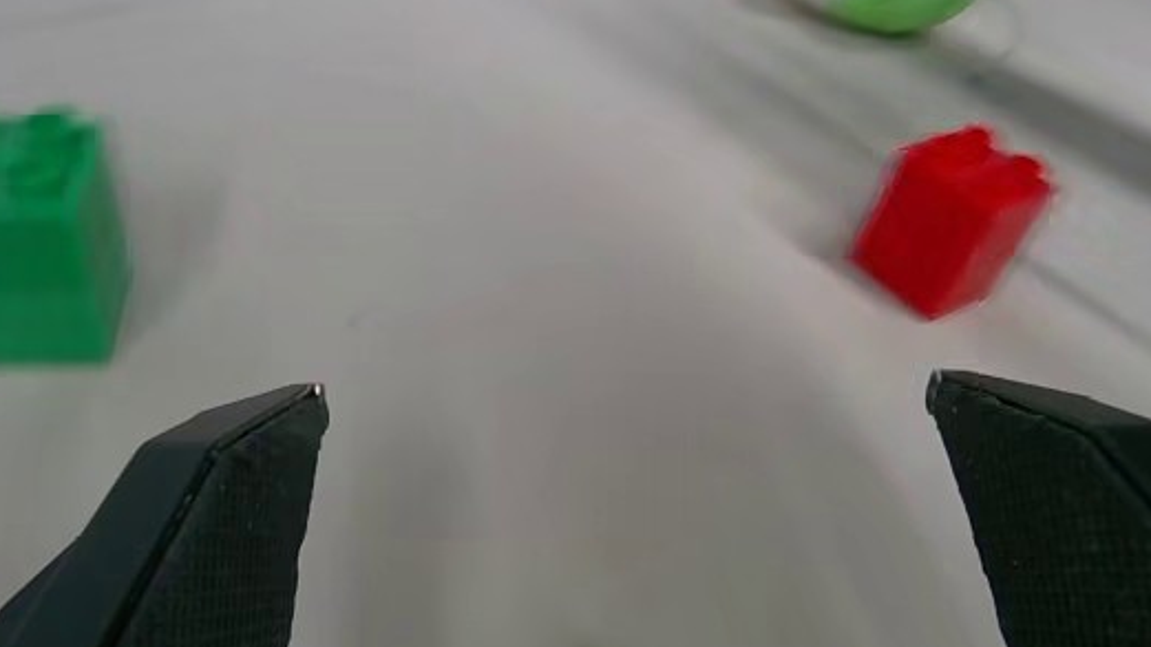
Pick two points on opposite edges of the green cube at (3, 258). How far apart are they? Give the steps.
Physical size ≈ 4.7 cm
Edges: (3, 118), (3, 363)
Apparent size = 363 - 118 = 245 px
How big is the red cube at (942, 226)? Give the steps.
Physical size ≈ 4.5 cm
Edges: (897, 296), (995, 146)
Apparent size = √((995 - 897)² + (296 - 146)²) = 179 px
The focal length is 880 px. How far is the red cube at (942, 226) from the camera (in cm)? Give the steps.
Depth = focal length · physical size / apparent size = 880 · 4.5 / 179 = 22.1 cm
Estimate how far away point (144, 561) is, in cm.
6.2
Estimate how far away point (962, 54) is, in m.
0.382
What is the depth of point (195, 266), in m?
0.197
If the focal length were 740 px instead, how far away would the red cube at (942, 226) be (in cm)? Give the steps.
Depth = focal length · physical size / apparent size = 740 · 4.5 / 179 = 18.6 cm
